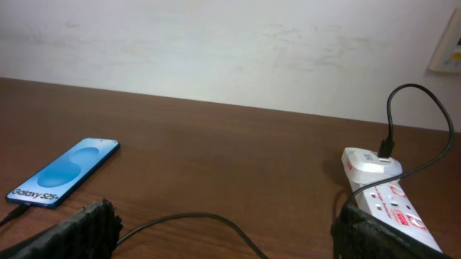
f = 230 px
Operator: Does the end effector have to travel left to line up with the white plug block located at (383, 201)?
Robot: Nope
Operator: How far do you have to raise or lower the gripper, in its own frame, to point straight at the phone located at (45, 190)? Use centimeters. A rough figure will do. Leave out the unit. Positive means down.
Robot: 14
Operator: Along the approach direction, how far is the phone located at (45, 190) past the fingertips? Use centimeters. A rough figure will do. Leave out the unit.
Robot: 18
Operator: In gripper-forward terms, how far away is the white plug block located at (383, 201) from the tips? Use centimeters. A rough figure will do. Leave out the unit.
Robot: 17
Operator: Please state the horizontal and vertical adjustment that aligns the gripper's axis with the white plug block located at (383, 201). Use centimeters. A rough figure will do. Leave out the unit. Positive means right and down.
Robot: 21, 15
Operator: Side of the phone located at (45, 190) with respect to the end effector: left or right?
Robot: left
